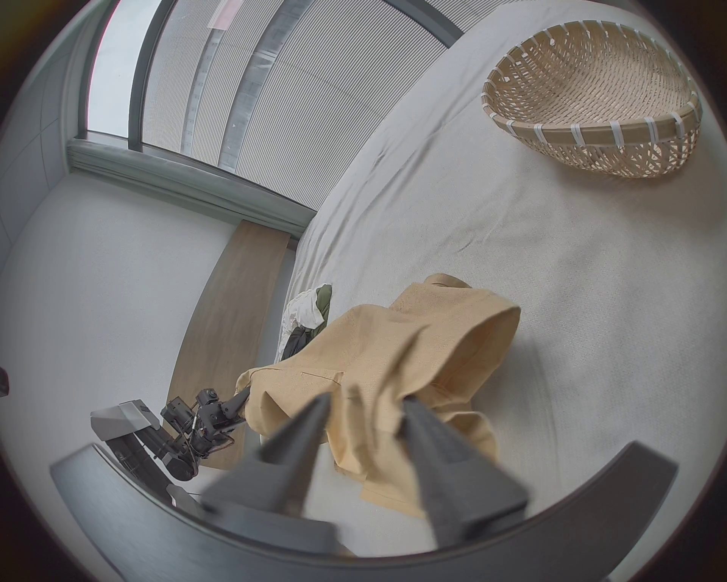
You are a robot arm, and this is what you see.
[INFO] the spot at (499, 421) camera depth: 5.2 inches
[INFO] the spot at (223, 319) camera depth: 35.6 inches
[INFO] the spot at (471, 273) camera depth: 8.1 inches
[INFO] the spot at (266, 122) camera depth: 33.5 inches
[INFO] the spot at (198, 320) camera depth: 32.8 inches
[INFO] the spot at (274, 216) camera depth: 49.1 inches
